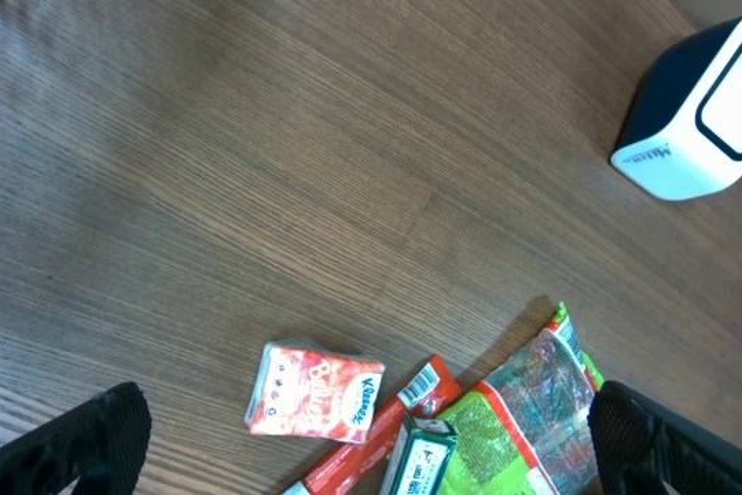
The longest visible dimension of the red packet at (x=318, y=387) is 72 mm.
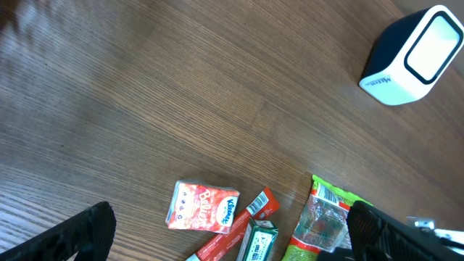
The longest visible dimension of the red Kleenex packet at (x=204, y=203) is 72 mm.
